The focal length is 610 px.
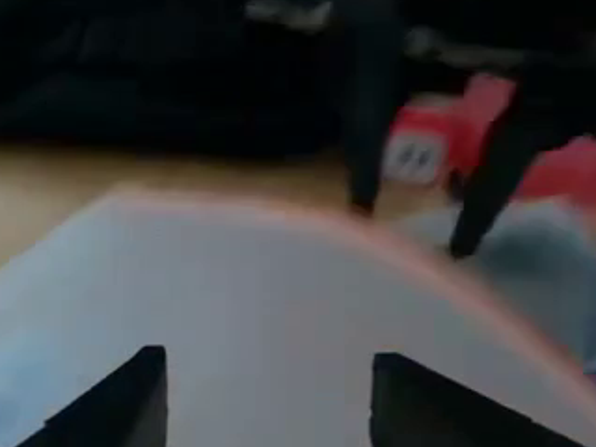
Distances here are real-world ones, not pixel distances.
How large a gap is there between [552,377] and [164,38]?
27.6cm

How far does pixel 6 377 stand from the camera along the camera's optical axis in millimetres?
211

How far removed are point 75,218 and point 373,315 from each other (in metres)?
0.152

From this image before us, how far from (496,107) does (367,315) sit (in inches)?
7.21

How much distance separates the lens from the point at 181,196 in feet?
1.072

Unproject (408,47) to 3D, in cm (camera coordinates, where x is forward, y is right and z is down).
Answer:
(24.1, 4.0, -6.6)

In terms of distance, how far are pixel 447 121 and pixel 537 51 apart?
112 mm

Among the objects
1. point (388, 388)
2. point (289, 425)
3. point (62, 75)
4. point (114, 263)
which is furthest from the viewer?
point (62, 75)

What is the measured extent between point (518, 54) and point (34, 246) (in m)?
0.218

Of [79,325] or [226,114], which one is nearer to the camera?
[79,325]

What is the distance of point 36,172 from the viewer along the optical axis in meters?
0.329

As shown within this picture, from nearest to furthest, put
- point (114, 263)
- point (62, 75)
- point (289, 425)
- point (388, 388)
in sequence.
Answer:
1. point (388, 388)
2. point (289, 425)
3. point (114, 263)
4. point (62, 75)

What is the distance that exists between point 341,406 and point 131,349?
0.276 feet

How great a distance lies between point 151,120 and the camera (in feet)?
1.118

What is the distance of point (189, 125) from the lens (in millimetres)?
346

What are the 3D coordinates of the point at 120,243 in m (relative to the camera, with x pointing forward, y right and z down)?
(0.281, -0.085, 0.009)

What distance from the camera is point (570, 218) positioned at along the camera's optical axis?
1.134 ft

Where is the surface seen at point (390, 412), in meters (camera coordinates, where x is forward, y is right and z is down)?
(0.091, 0.013, 0.028)

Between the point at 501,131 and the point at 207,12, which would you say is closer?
the point at 501,131

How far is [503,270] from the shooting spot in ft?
0.990

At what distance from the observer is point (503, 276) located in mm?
299

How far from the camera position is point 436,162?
0.346 m
